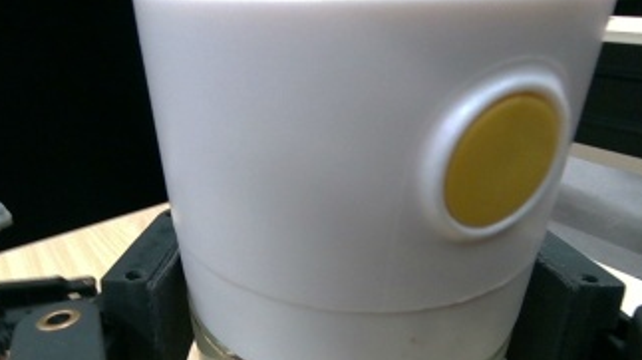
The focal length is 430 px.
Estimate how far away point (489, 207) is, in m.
0.044
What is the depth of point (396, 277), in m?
0.045
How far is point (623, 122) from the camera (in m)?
1.354
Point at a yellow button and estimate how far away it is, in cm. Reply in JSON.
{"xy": [507, 146], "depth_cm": 4.1}
